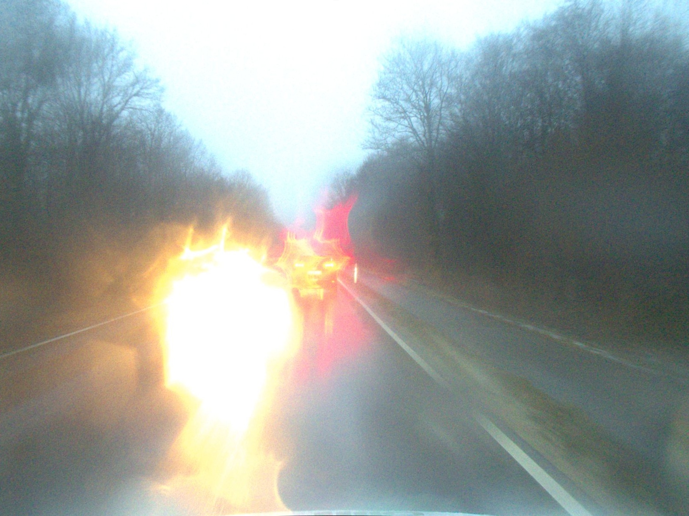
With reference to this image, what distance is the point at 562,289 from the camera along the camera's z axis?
29.5m

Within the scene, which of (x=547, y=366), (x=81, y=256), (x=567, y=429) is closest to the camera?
(x=567, y=429)

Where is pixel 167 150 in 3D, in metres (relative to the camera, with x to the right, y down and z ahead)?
(-11.40, -6.60, 44.57)

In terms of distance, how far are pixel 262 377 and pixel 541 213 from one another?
74.6 feet

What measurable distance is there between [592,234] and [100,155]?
20661mm

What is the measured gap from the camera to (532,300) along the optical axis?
93.2 ft

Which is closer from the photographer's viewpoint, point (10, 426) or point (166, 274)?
point (10, 426)

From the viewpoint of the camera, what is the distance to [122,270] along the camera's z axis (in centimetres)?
3908

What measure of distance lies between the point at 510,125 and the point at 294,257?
10.4 m

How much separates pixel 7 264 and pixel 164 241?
21.0 metres

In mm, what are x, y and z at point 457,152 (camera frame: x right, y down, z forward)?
(6215, -5601, 38518)

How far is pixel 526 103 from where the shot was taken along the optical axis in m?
25.8

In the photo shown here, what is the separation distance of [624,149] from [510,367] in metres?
12.7

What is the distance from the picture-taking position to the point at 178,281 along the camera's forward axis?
5240 cm

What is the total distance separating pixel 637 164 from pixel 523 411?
14528mm

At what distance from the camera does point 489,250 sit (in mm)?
35748

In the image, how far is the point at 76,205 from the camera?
101 ft

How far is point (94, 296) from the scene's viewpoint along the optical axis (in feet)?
102

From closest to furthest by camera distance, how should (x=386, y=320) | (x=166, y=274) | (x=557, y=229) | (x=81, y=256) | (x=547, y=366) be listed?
1. (x=547, y=366)
2. (x=386, y=320)
3. (x=557, y=229)
4. (x=81, y=256)
5. (x=166, y=274)

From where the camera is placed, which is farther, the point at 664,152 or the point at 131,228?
the point at 131,228

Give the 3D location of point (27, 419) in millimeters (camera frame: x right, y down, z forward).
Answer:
(-3015, 1467, 6565)

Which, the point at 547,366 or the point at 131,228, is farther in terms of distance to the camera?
the point at 131,228

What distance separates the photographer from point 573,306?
1006 inches
